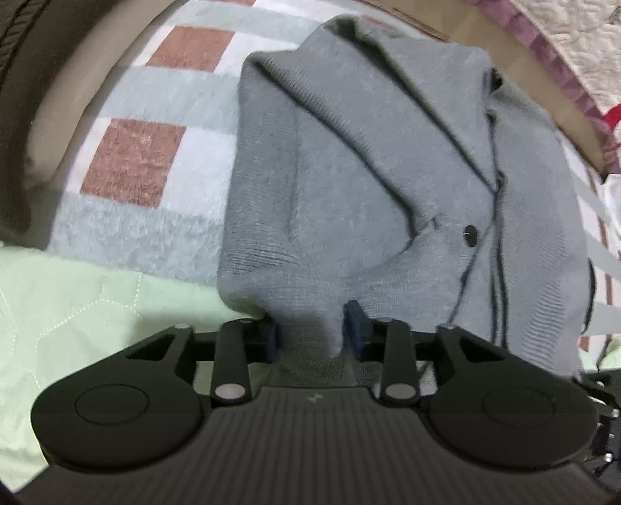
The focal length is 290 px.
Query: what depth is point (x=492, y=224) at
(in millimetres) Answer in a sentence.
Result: The distance from the camera to point (x=492, y=224) is 243 mm.
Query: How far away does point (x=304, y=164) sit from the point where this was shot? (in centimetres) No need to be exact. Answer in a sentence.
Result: The camera sees point (x=304, y=164) at a depth of 20 cm.
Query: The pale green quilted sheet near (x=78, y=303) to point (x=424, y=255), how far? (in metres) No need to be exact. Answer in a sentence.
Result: The actual distance between the pale green quilted sheet near (x=78, y=303) and point (x=424, y=255) is close to 0.23 m.
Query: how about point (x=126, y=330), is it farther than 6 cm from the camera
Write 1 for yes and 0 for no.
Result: 1
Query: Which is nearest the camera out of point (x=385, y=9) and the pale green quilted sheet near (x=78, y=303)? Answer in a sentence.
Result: Comparing point (x=385, y=9) with the pale green quilted sheet near (x=78, y=303), the nearer to the camera is the pale green quilted sheet near (x=78, y=303).
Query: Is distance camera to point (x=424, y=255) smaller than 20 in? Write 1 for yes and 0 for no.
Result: 1
